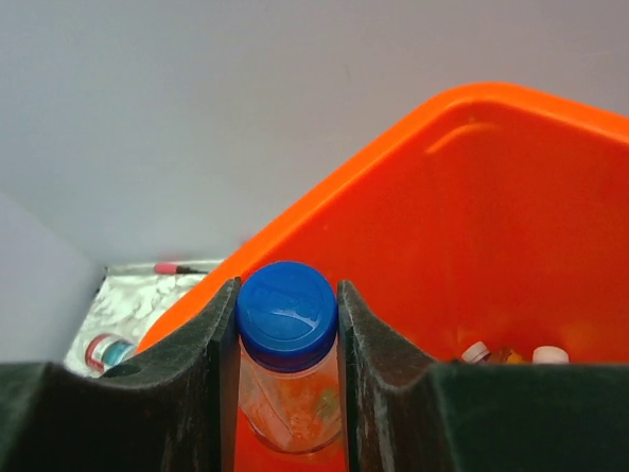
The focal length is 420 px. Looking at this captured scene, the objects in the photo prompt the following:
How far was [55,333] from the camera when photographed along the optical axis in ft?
2.63

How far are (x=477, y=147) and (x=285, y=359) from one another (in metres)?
0.22

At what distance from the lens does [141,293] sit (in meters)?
0.81

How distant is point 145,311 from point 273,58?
21.42 inches

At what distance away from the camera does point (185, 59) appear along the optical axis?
452mm

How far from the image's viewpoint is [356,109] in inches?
18.29

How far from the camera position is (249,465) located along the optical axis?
23.8 centimetres

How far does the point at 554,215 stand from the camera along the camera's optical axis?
0.28 metres

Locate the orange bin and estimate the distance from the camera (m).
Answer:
(500, 223), 0.315 m

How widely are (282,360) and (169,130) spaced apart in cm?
49.4

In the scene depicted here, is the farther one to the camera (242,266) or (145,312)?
(145,312)

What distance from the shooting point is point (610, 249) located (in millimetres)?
258

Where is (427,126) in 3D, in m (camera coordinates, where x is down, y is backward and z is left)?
(-0.070, -0.267, -0.073)

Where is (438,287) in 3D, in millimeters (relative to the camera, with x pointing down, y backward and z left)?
(47, -377, -113)

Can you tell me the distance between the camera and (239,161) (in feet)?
1.86

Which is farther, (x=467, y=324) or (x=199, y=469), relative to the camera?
(x=467, y=324)

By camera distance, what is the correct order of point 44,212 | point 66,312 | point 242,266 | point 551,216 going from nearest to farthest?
point 242,266
point 551,216
point 44,212
point 66,312

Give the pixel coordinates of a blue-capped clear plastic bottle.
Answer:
[286, 398]

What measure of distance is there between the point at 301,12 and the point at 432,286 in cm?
28.1
